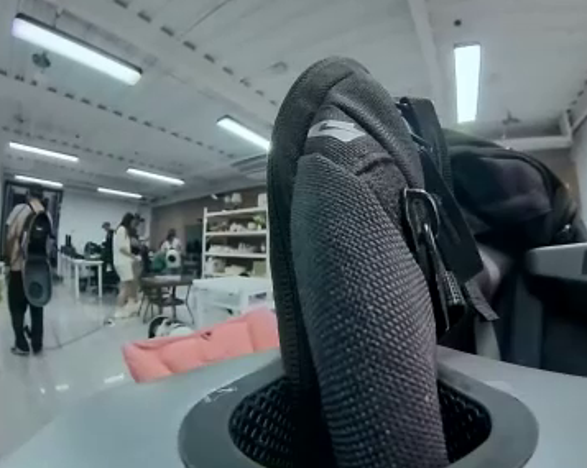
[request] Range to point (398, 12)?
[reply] Maybe 139 centimeters.
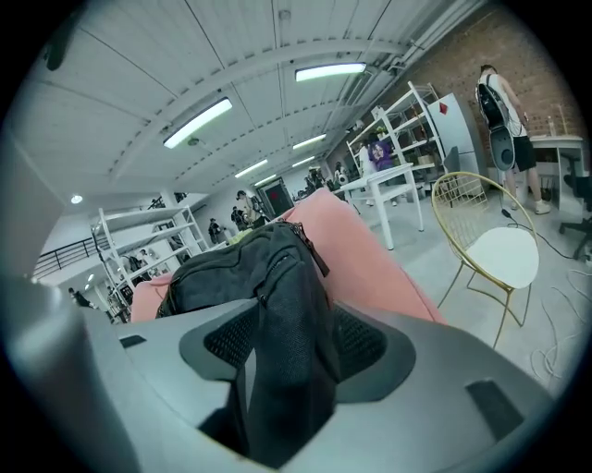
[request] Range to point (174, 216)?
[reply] Maybe 281 centimeters.
